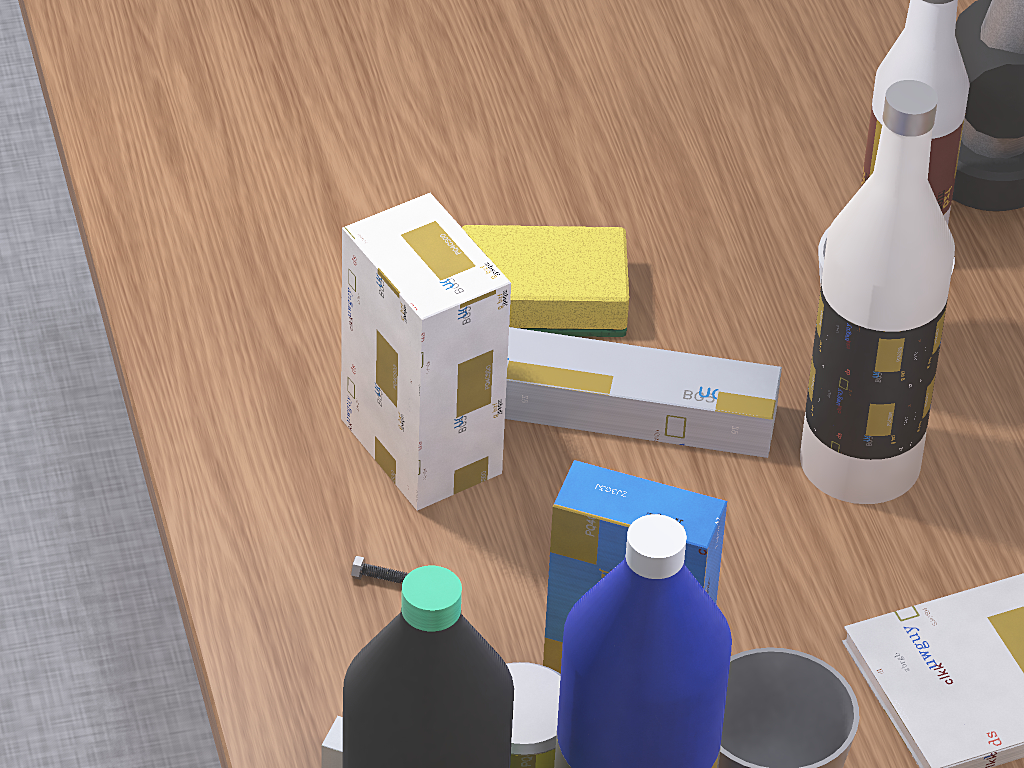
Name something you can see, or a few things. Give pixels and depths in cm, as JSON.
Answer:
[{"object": "bottle", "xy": [880, 317], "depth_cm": 233.3}, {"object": "bolt", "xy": [375, 571], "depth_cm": 238.2}]

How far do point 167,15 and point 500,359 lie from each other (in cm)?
50.4

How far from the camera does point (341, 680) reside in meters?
2.331

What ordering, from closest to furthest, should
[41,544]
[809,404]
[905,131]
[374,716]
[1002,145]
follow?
1. [374,716]
2. [905,131]
3. [809,404]
4. [1002,145]
5. [41,544]

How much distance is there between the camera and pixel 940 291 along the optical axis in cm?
233.6

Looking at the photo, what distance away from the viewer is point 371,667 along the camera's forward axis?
2000mm

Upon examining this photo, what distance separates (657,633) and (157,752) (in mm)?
1422

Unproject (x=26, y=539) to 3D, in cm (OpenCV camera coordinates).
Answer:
(-43.5, 13.9, 353.8)

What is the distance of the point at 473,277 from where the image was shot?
7.671 feet

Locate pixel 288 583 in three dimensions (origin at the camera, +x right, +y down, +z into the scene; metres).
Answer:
(-0.135, 0.121, 2.384)

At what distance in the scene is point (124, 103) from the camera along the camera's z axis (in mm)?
2687

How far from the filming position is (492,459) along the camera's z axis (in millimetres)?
2438

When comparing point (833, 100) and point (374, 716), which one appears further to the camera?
point (833, 100)

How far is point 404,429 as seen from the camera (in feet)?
7.867

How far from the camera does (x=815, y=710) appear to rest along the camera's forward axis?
7.348ft

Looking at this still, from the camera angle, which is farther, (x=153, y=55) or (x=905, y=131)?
(x=153, y=55)

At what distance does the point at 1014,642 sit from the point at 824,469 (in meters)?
0.171

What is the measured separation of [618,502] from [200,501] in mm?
342
